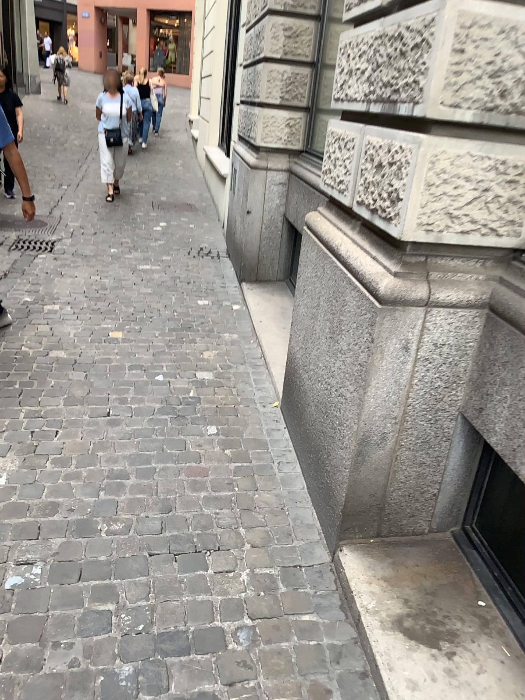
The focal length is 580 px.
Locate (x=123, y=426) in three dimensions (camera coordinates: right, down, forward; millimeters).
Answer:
(-625, 380, 2627)

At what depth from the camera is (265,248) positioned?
15.7ft

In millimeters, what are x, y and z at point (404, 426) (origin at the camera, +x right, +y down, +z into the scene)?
(443, 260, 1799)

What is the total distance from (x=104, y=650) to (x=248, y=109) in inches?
162

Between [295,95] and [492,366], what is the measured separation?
352cm

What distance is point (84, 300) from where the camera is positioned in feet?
13.3

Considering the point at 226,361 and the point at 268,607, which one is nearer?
the point at 268,607

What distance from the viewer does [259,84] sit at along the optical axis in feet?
14.8

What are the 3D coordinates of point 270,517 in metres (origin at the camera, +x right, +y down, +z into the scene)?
(0.03, 0.64, 2.15)

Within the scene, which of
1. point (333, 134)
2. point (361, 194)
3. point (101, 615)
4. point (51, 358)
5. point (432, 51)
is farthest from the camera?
point (51, 358)

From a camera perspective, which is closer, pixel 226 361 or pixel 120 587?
pixel 120 587

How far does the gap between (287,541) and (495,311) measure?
40.7 inches

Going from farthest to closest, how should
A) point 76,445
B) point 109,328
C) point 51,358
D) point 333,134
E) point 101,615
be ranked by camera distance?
point 109,328 > point 51,358 > point 76,445 > point 333,134 > point 101,615

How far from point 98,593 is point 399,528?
98 cm

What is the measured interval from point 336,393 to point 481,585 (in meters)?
0.72

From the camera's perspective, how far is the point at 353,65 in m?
2.07

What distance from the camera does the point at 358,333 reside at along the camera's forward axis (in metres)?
1.84

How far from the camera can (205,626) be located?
1657 mm

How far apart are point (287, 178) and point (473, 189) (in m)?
3.16

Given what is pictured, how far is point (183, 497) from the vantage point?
221cm

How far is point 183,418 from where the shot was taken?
274 centimetres

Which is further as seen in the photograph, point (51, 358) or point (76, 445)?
point (51, 358)

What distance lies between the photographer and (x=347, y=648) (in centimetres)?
163
